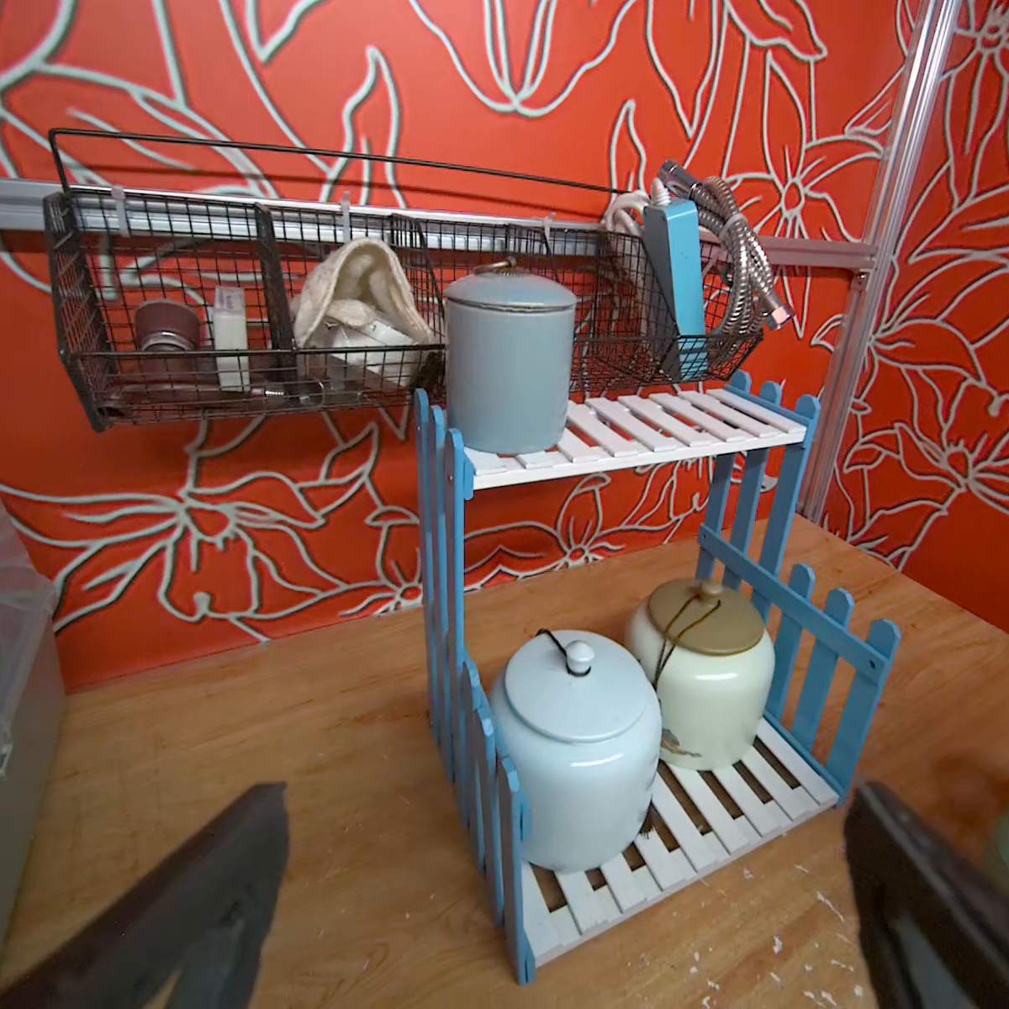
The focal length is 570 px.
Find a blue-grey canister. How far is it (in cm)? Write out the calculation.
Location: (509, 313)
Edges: (446, 363), (571, 363)
Span in the image = 571 - 446 = 125 px
Real span: about 7.2 cm
Distance from the camera = focal length * real span / span in the image = 570 * 7.2 / 125 = 32.8 cm
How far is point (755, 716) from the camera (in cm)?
46.3
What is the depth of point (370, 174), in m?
0.495
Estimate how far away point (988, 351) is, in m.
0.750
